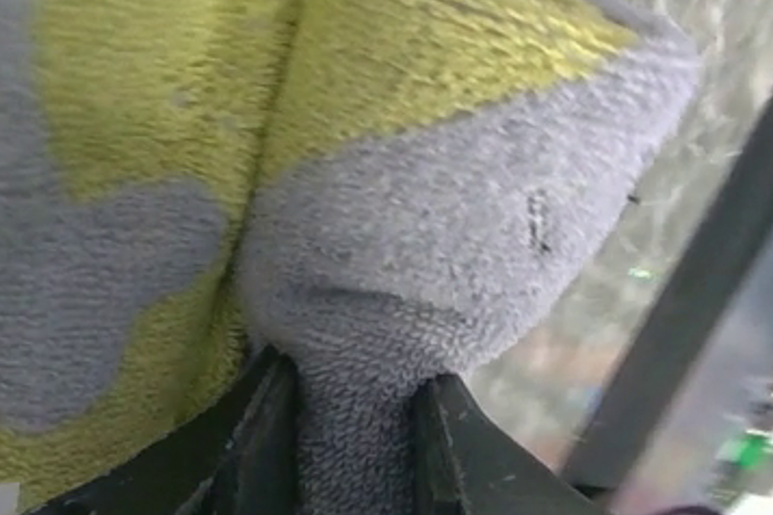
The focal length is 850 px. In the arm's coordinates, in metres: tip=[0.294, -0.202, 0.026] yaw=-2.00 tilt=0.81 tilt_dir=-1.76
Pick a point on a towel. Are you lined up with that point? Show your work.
Towel: pixel (113, 85)
Going straight down, the gripper lands at: (279, 303)
Gap right in the image ≈ -0.027 m
Gap up in the image ≈ 0.060 m
Image right, in the arm's axes = (cos(yaw), sin(yaw)) = (cos(-2.00), sin(-2.00)) = (-0.416, -0.909)
Image up, in the arm's axes = (-sin(yaw), cos(yaw)) = (0.909, -0.416)
Move = gap right · image right + gap up · image up = -0.027 · (-0.416, -0.909) + 0.060 · (0.909, -0.416) = (0.066, 0.000) m
Goal = tip + move = (0.294, -0.202) + (0.066, 0.000) = (0.360, -0.202) m
Length of the move = √(0.066² + 0.000²) = 0.066 m
Lined up (within 0.02 m)? 0.066 ≥ 0.02, so no
